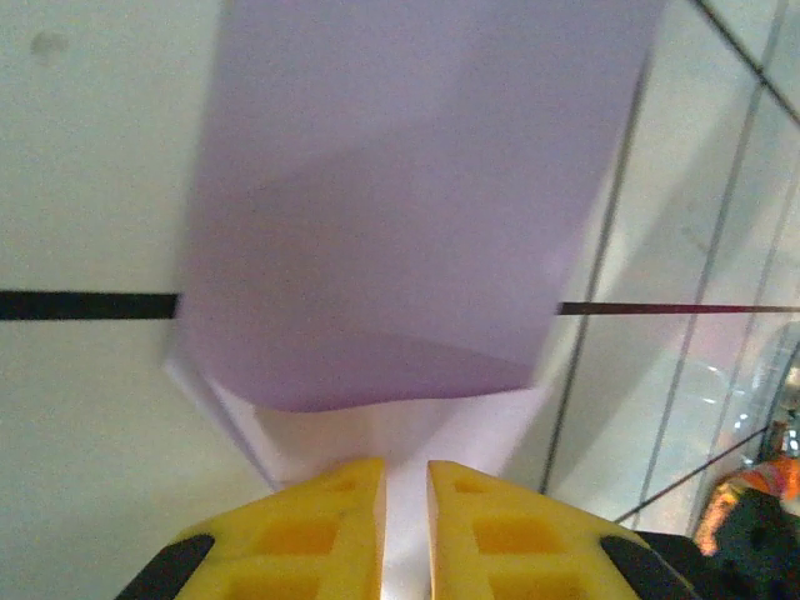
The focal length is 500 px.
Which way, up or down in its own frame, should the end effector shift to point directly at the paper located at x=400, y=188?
Up.
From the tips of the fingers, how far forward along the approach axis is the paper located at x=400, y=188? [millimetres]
Roughly 28 millimetres.
